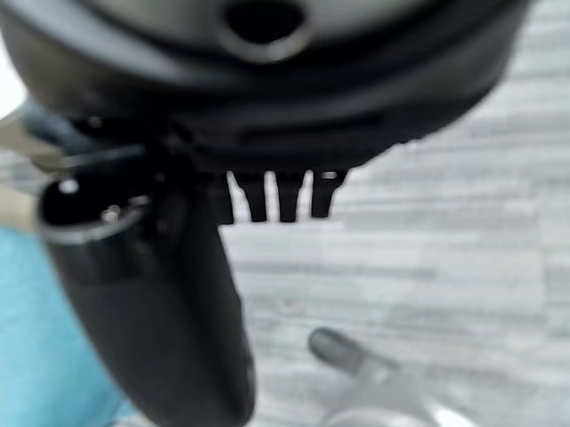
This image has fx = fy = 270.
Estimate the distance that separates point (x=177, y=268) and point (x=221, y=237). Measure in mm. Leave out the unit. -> 18
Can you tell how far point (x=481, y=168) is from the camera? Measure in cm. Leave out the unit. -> 56.4
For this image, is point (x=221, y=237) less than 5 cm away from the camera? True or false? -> False
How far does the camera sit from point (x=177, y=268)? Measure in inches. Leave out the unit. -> 2.4
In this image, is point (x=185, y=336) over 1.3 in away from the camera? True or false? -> True
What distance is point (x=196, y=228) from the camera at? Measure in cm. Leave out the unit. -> 6.4
